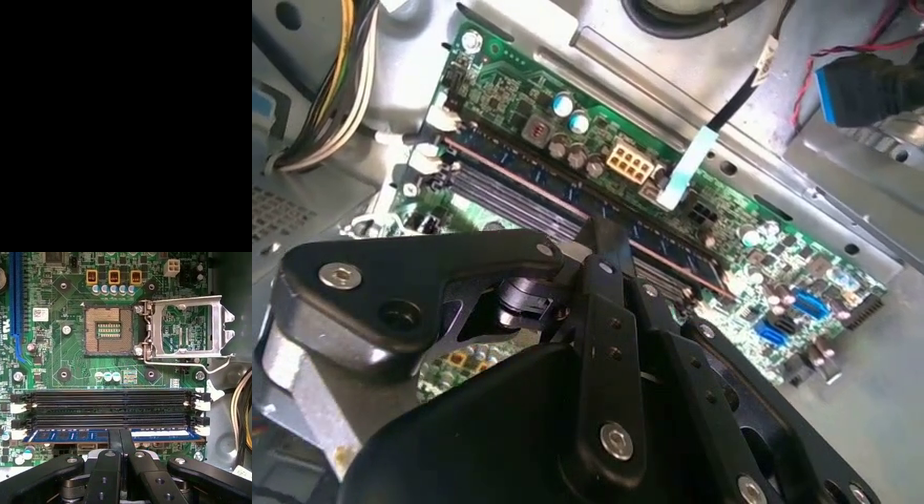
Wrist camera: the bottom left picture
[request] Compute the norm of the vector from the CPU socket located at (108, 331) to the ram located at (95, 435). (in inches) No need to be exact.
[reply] 3 inches
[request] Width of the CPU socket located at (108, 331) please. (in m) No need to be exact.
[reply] 0.04 metres
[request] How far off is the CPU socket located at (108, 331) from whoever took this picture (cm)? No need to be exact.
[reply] 20 centimetres
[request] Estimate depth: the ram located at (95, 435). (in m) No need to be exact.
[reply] 0.19 metres
